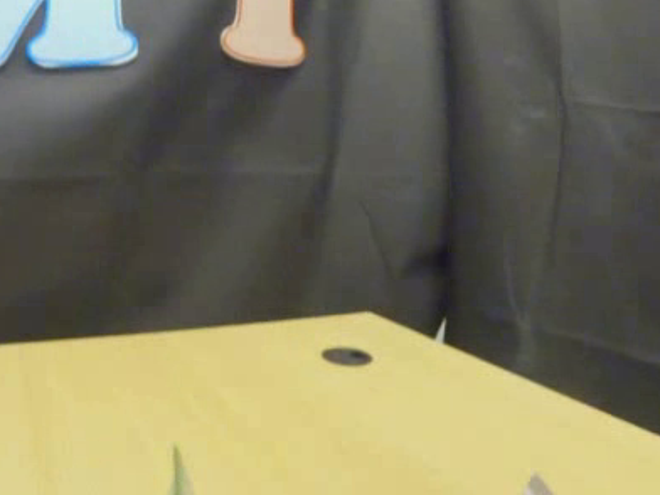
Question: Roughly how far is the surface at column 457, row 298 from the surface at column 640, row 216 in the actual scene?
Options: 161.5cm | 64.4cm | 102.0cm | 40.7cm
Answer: 40.7cm

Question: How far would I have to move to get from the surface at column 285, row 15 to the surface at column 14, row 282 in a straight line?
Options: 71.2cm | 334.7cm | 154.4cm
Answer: 71.2cm

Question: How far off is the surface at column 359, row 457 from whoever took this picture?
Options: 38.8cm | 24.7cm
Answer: 38.8cm

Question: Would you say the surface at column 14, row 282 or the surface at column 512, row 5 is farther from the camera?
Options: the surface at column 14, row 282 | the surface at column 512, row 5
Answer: the surface at column 512, row 5

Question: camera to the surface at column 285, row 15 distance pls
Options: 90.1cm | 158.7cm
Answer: 90.1cm

